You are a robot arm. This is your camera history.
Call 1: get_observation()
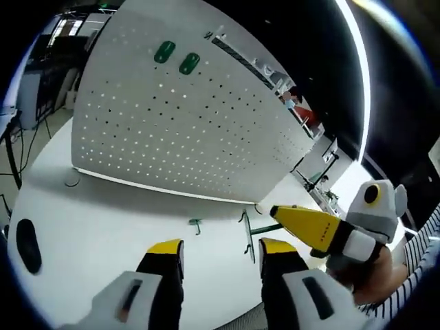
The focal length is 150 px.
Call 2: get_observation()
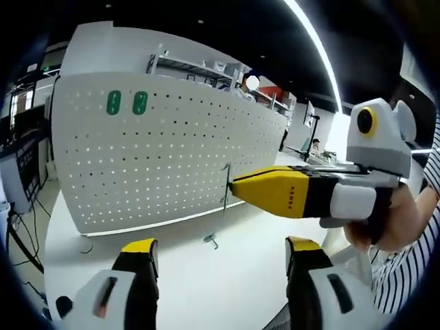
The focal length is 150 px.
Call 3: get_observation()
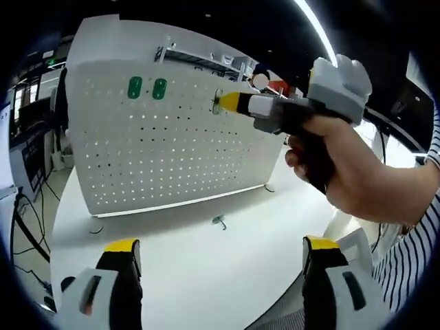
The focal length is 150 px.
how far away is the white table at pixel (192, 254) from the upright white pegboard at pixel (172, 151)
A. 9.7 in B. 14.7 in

A.

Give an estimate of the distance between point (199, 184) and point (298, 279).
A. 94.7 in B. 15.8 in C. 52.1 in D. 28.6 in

B.

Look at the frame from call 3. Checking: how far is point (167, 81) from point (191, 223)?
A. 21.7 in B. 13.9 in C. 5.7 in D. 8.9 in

B.

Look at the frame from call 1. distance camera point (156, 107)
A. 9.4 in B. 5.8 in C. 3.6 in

A.

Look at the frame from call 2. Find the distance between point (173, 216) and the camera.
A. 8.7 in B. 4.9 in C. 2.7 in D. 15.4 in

D.

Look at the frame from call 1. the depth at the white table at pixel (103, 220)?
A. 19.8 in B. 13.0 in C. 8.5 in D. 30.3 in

C.

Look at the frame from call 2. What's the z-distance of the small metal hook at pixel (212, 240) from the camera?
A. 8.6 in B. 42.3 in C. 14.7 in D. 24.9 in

C.

